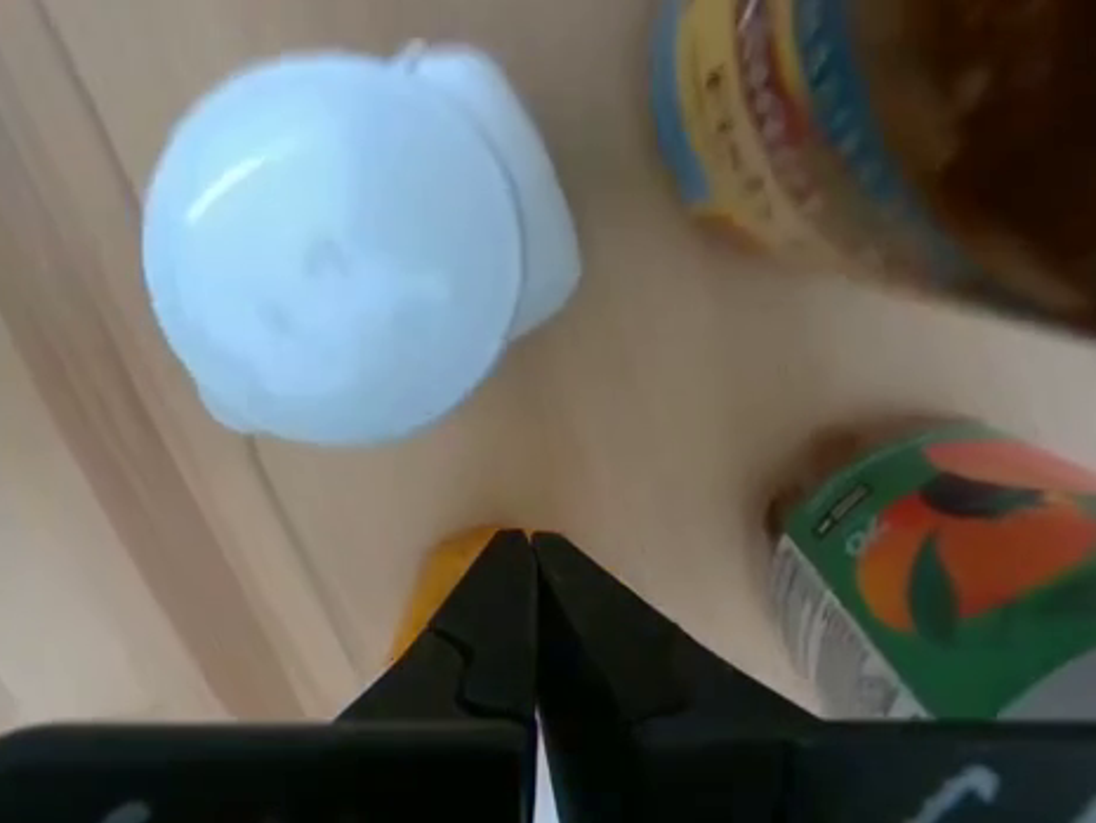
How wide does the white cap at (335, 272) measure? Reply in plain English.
0.038 metres wide.
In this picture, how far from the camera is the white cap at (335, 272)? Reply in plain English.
Roughly 0.077 metres.
